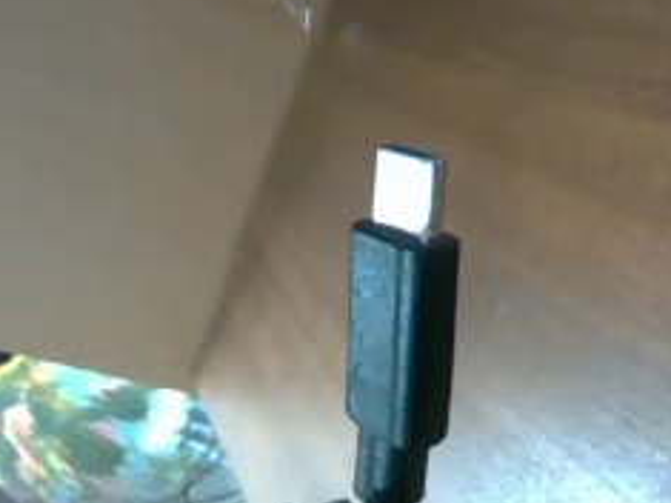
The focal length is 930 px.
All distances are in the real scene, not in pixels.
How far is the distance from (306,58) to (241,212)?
167mm

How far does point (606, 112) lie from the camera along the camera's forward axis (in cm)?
46.3

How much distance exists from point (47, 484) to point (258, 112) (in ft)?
6.313

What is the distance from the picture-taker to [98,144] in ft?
2.893

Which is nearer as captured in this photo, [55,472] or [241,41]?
[241,41]

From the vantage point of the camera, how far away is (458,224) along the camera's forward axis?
56.8 centimetres

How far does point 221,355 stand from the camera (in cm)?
89.4

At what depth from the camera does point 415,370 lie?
0.289ft

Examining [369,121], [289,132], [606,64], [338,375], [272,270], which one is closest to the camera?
[606,64]

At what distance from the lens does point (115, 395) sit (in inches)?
101.89

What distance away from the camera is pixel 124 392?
259.3 cm

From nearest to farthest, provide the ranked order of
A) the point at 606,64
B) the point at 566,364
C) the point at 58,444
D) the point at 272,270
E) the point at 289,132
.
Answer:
the point at 566,364 < the point at 606,64 < the point at 272,270 < the point at 289,132 < the point at 58,444

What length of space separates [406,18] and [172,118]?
0.278m

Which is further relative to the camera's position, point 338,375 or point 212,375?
point 212,375

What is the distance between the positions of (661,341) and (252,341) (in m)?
0.492

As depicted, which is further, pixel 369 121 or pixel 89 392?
pixel 89 392

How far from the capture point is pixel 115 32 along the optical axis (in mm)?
856

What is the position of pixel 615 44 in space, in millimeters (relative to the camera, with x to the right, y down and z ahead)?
(147, -109, 473)

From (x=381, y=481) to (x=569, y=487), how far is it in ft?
1.153

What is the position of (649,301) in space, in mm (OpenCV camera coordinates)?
(139, 22, 401)

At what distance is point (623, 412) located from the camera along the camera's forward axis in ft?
1.307

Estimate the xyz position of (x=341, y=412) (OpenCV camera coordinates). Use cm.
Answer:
(0.5, 11.0, 64.0)

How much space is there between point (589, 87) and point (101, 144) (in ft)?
1.750
